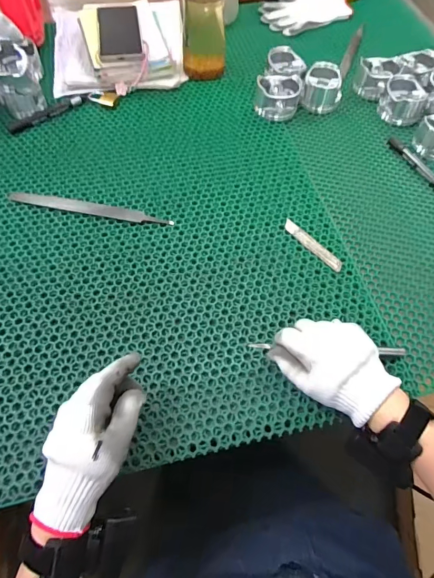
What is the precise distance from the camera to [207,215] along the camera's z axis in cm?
56.1

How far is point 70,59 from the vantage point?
2.362 feet

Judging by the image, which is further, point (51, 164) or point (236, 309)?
point (51, 164)

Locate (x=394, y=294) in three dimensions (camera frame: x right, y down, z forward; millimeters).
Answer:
(230, 7, 503)

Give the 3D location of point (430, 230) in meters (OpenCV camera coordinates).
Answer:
(0.307, -0.084, 0.557)

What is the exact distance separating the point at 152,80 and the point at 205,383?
0.549 metres

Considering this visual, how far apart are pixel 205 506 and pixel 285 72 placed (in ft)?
2.361

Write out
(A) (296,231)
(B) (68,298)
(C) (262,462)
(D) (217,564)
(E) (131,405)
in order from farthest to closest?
(C) (262,462) → (A) (296,231) → (B) (68,298) → (D) (217,564) → (E) (131,405)

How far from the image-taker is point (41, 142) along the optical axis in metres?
0.628

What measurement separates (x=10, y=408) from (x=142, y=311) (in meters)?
0.179

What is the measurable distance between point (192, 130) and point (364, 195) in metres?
0.303

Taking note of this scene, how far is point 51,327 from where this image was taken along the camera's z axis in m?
0.469

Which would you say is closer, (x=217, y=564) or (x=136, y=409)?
(x=136, y=409)

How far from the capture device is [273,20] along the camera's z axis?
82.4cm

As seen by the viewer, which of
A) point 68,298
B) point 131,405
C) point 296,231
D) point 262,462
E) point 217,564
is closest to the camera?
point 131,405

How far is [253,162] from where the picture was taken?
616 mm

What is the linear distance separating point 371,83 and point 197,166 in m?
0.376

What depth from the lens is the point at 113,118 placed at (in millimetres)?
661

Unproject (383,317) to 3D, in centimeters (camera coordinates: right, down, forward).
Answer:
(20.8, 3.6, 48.4)

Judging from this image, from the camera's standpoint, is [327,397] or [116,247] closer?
[327,397]

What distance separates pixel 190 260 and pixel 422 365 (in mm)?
311

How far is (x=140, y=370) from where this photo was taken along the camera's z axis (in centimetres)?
44.6

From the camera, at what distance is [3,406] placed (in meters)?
0.426
